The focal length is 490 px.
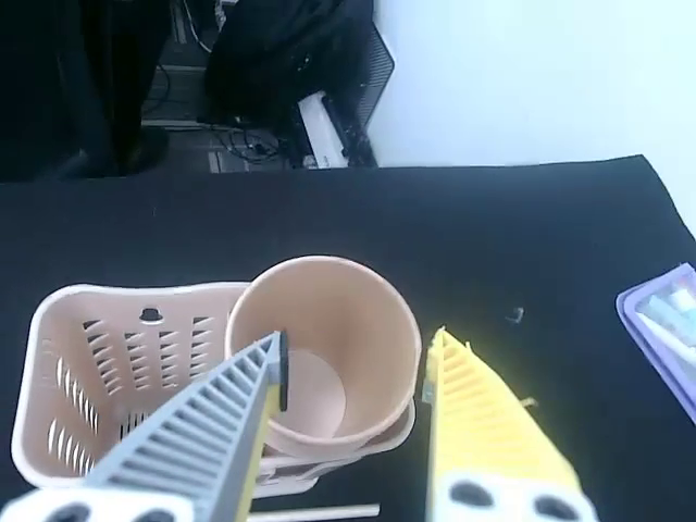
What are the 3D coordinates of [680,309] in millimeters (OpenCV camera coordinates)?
(347, 56, 498)

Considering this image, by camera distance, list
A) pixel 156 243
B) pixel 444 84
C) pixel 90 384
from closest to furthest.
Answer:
pixel 90 384, pixel 156 243, pixel 444 84

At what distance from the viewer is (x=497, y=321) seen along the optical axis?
0.45m

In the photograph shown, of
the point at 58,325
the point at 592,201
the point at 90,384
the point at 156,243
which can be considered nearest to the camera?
the point at 58,325

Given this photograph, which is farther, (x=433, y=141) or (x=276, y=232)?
(x=433, y=141)

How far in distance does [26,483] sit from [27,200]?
0.22 metres

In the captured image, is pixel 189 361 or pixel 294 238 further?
pixel 294 238

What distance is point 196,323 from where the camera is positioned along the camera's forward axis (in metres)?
0.27

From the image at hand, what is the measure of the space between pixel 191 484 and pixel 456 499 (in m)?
0.04

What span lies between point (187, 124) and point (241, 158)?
17.5 centimetres

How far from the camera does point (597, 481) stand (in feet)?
1.29

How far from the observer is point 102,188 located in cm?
42.5

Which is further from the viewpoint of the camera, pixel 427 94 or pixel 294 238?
pixel 427 94

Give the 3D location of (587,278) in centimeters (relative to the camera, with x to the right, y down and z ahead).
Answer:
(25.7, 2.6, 50.5)

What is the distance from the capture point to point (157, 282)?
38.8 centimetres

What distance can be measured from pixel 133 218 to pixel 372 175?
0.23 metres

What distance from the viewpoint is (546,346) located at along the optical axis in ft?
1.47

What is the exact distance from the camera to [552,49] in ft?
2.45

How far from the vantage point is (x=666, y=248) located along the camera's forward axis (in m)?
0.56

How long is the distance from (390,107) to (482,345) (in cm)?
85.0

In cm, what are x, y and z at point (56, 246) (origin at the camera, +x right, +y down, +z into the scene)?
(-21.5, -0.6, 38.3)

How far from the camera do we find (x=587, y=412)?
423 millimetres

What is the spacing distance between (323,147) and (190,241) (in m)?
0.83
